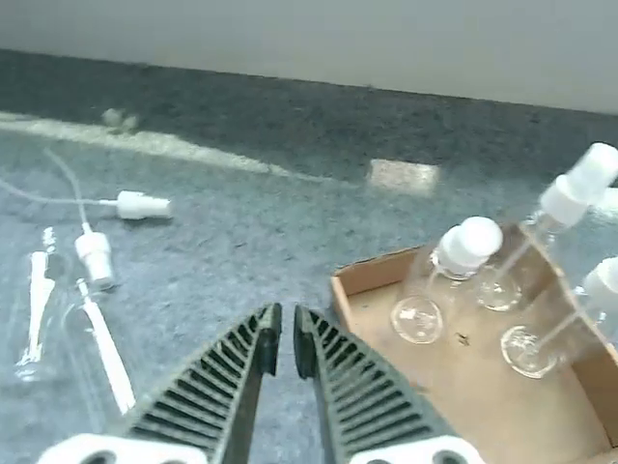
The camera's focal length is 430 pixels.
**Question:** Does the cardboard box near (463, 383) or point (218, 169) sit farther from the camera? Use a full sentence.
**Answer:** Of the cardboard box near (463, 383) and point (218, 169), the one farther from the camera is point (218, 169).

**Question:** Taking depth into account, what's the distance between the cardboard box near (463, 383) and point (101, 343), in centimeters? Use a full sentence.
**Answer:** As the crow flies, the cardboard box near (463, 383) to point (101, 343) is 25.5cm.

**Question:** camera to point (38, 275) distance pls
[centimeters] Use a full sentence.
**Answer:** Point (38, 275) sits 34.0cm from the camera.

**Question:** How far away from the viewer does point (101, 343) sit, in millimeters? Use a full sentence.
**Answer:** The distance from the camera to point (101, 343) is 312mm.

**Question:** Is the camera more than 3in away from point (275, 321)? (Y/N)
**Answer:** Y

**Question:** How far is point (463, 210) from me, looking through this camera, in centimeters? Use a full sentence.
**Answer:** The estimated depth of point (463, 210) from the camera is 37.6cm.

